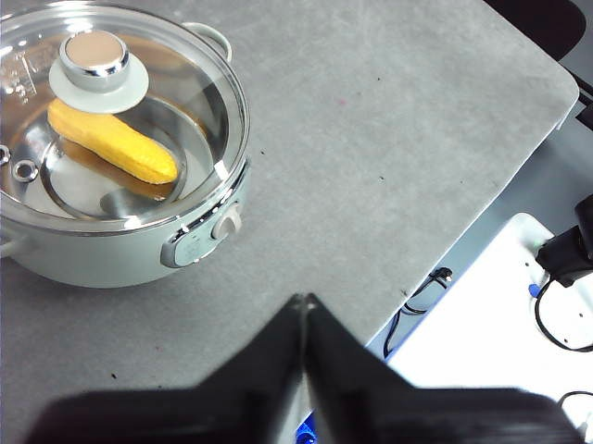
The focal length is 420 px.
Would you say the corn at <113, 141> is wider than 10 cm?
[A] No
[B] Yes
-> [A]
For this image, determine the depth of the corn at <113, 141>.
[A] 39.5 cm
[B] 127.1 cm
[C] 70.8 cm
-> [A]
